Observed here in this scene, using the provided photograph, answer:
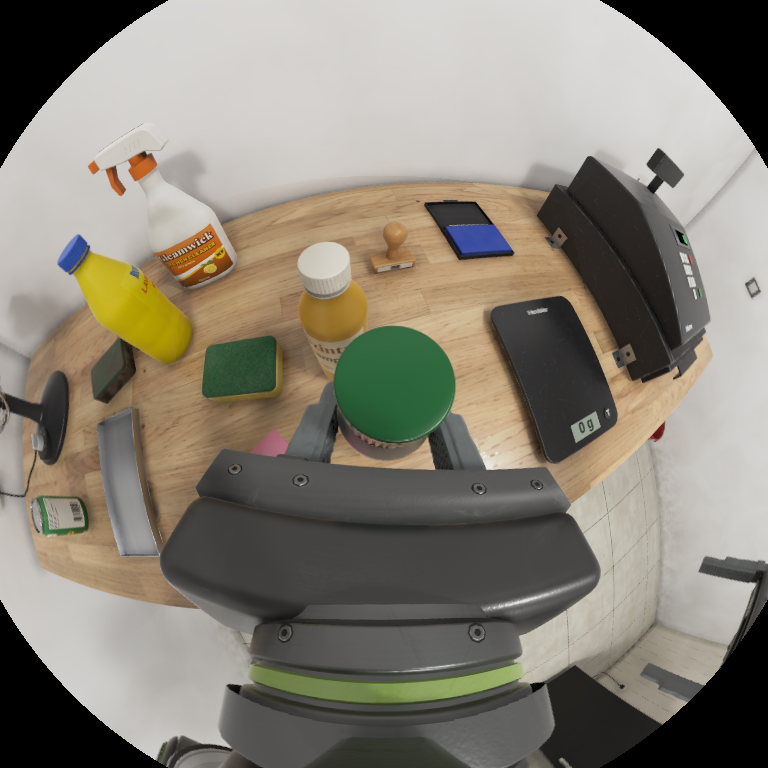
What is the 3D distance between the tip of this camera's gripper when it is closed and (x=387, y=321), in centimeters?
18.4

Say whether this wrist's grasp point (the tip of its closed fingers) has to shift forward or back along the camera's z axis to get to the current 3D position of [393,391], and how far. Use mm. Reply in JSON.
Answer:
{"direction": "back", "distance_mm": 81}

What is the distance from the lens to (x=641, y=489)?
1140 mm

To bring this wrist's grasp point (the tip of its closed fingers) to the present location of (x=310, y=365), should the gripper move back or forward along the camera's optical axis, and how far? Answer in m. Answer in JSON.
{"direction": "forward", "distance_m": 0.140}

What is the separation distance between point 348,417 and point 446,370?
3.5 cm

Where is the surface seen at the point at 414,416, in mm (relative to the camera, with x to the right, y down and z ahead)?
(9, 10, 80)

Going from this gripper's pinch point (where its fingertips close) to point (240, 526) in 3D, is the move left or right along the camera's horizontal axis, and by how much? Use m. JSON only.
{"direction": "left", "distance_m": 0.033}

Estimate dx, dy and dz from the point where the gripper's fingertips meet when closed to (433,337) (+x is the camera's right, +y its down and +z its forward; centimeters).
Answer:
(6.1, -6.8, 15.9)

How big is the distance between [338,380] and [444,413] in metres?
0.035

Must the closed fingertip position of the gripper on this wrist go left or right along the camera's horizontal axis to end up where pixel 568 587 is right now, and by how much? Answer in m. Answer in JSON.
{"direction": "right", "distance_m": 0.042}

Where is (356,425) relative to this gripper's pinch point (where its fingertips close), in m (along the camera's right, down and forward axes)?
(-0.008, 0.003, -0.085)

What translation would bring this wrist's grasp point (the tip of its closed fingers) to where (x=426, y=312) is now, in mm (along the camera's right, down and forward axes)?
(55, -103, 169)

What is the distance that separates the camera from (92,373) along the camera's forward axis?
9.66 inches

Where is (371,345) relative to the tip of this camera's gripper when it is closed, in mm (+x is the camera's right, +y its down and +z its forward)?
(-4, -22, -77)

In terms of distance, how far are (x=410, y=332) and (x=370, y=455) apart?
0.065m

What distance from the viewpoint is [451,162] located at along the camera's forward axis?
0.388 m

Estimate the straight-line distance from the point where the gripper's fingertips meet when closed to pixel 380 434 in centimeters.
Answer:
8.6

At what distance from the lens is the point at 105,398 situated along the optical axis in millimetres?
254

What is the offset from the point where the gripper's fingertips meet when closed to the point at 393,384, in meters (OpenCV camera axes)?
(0.003, -0.010, -0.081)

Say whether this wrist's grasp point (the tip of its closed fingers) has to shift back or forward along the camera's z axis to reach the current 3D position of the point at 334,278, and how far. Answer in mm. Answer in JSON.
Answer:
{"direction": "back", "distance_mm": 21}
